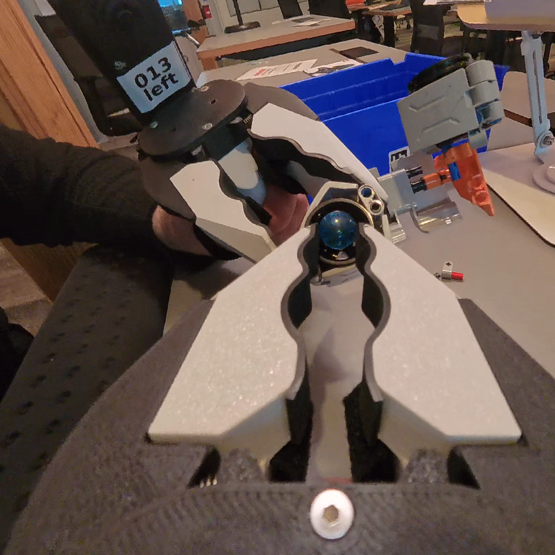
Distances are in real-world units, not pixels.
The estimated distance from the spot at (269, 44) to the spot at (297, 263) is 74.9in.
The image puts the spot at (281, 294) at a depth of 3.8in.
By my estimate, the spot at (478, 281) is 10.8in from the camera.
